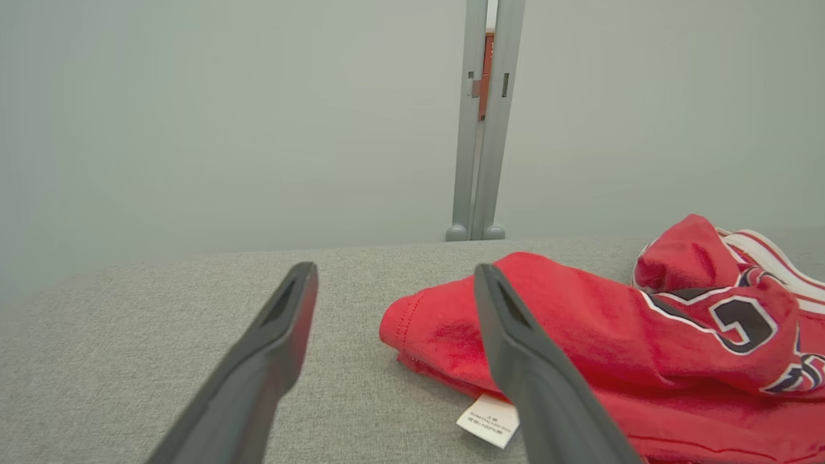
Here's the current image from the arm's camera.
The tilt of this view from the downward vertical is 63 degrees.
